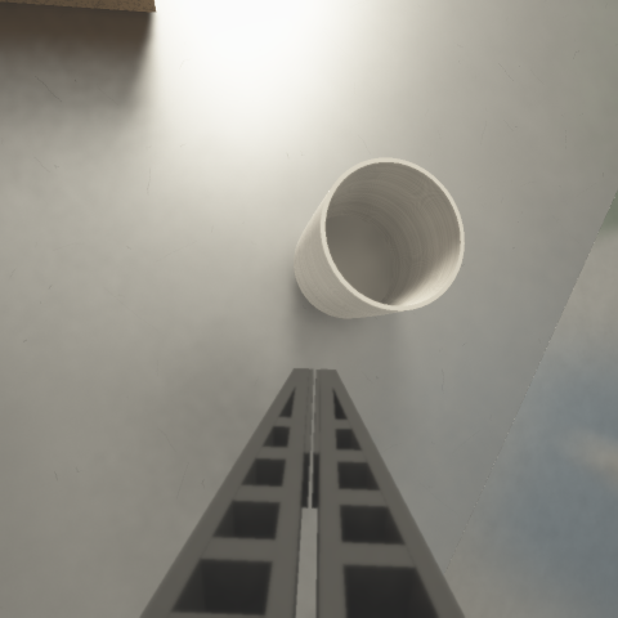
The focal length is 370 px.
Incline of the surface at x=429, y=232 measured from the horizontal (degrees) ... 89°
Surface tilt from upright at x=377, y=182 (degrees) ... 0°
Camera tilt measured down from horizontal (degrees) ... 76°
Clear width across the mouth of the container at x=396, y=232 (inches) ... 2.5 inches
